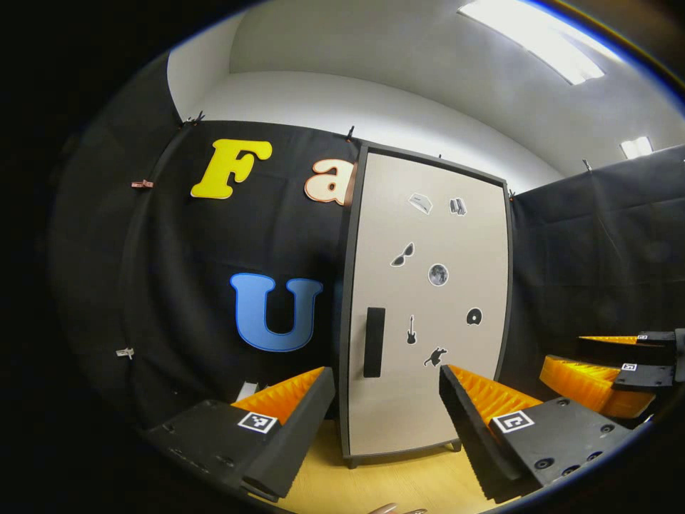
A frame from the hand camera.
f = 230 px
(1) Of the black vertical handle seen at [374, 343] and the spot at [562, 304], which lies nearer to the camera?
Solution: the black vertical handle seen at [374, 343]
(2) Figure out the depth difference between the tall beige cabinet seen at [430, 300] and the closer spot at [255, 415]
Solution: roughly 325 mm
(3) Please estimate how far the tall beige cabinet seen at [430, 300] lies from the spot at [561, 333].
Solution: roughly 1052 mm
